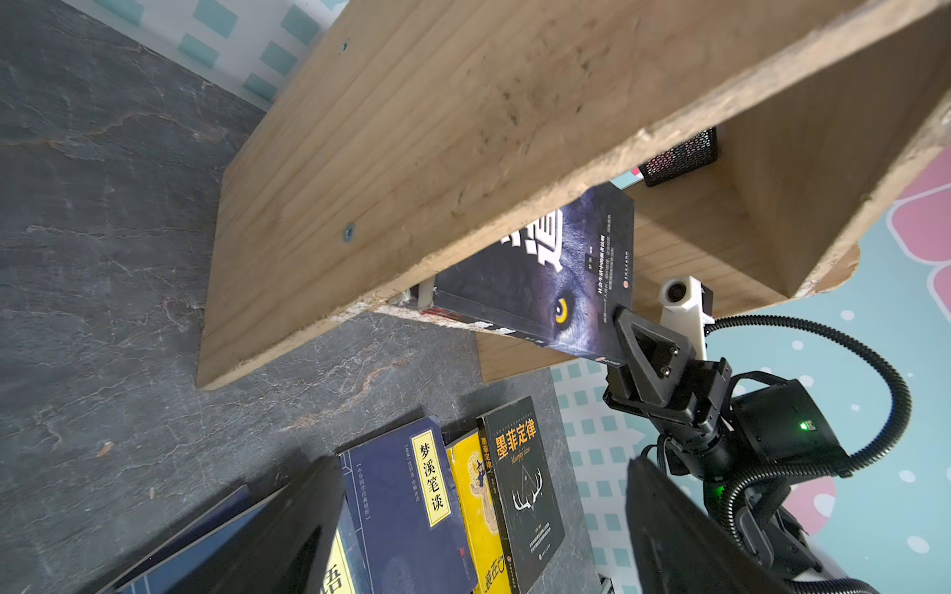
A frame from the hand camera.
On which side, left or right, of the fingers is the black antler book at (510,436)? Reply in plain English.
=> To grasp the black antler book at (510,436), the jaws have to slide right.
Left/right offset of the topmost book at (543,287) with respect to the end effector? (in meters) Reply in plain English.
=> Compared with the fingertips, the topmost book at (543,287) sits off to the side by 0.042 m to the right.
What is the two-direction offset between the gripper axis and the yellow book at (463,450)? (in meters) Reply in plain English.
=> The in-plane displacement from the gripper axis to the yellow book at (463,450) amounts to 0.020 m to the left and 0.286 m down.
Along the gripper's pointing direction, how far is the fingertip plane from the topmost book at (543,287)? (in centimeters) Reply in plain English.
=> Along the tool axis, the topmost book at (543,287) sits beyond the tool tip by 12.8 cm.
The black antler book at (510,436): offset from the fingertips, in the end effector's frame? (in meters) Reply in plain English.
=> The TCP reaches the black antler book at (510,436) after a tool-frame translation of 0.048 m to the right, 0.326 m down and 0.293 m forward.
